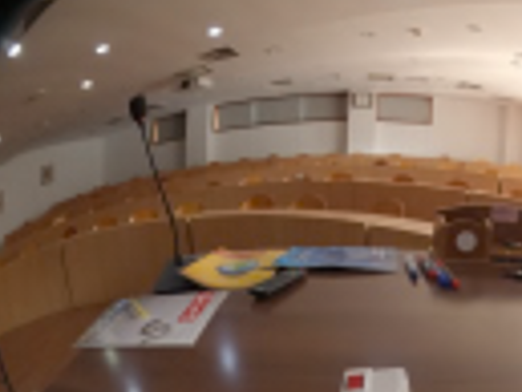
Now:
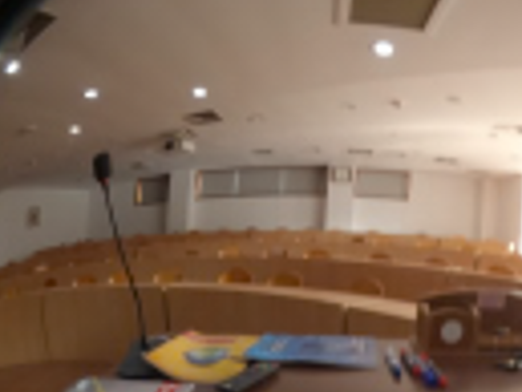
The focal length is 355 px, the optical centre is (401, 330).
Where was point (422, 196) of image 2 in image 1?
[445, 120]
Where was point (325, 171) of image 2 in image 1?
[345, 97]
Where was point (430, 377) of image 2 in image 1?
[445, 280]
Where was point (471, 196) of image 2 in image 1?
[495, 121]
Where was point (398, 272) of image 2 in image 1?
[420, 193]
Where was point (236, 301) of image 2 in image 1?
[260, 224]
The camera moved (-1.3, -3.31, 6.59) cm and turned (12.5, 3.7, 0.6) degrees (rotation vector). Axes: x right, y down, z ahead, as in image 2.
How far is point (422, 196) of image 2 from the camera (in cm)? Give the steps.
In image 1: (445, 120)
Lens distortion: too large to triangulate
Depth by eye ≈ 701.9 cm
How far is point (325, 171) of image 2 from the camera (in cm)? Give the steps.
In image 1: (345, 97)
Lens distortion: too large to triangulate
Depth by eye ≈ 677.1 cm
